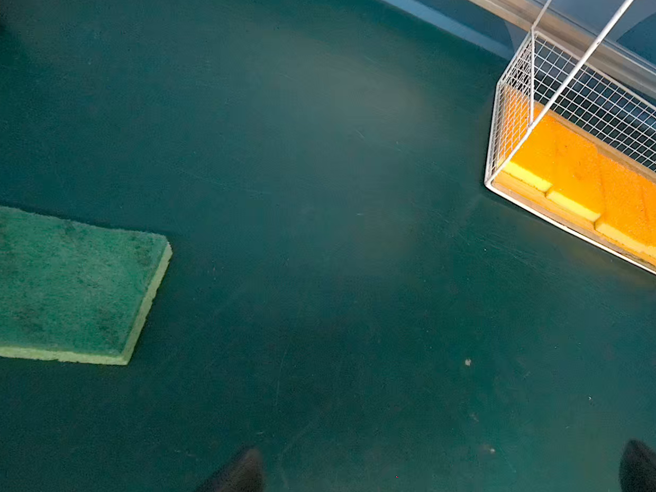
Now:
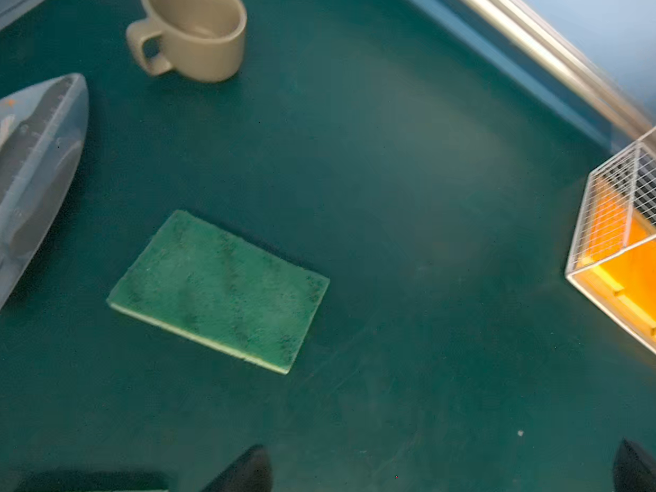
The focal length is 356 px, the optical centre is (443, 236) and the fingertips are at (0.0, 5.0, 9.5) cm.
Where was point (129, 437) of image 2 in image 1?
out of view
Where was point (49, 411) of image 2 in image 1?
out of view
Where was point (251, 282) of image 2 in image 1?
[39, 259]
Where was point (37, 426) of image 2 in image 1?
out of view
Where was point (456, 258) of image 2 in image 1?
[350, 192]
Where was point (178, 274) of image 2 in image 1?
out of view
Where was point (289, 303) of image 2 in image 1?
[106, 274]
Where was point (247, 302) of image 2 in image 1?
[37, 284]
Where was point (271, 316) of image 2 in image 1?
[78, 294]
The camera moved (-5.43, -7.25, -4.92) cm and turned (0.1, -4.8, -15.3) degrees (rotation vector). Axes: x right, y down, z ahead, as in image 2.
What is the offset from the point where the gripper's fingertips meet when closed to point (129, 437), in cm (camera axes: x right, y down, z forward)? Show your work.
Match in image 1: out of view, so can't triangulate
Estimated depth ≈ 21.0 cm
Right of the camera ≈ -18.7 cm
Down from the camera ≈ 11.1 cm
From the fingertips = (right, down, depth) − fingertips = (-18.7, 11.1, 21.0) − (0.0, 5.0, 9.5) = (-18.7, 6.1, 11.5) cm
Between the fingers? no
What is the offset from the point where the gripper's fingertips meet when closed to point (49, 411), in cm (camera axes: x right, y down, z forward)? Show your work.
Match in image 1: out of view, so can't triangulate
Estimated depth ≈ 19.9 cm
Right of the camera ≈ -22.2 cm
Down from the camera ≈ 9.2 cm
From the fingertips = (right, down, depth) − fingertips = (-22.2, 9.2, 19.9) − (0.0, 5.0, 9.5) = (-22.2, 4.2, 10.4) cm
Between the fingers? no
